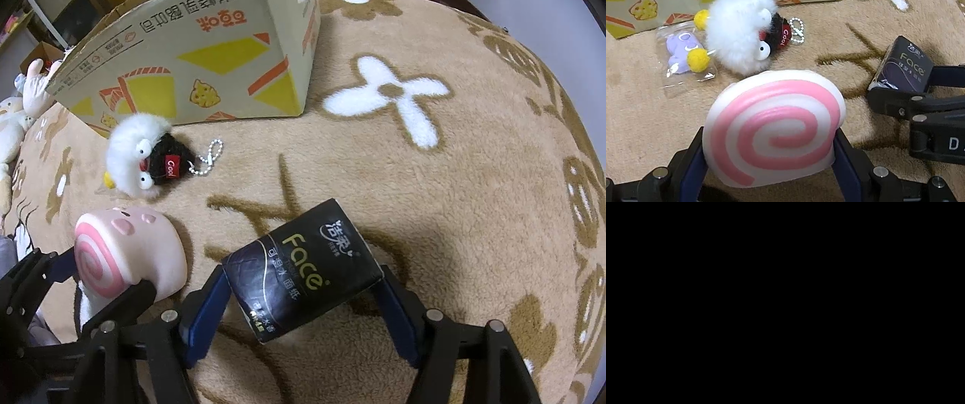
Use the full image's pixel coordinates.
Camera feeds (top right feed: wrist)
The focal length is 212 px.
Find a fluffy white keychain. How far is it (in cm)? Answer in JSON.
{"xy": [738, 31], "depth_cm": 12.4}
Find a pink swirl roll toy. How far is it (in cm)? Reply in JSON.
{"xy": [775, 126], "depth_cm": 9.1}
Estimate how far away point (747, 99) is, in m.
0.091
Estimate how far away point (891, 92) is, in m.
0.122
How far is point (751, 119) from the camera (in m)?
0.090
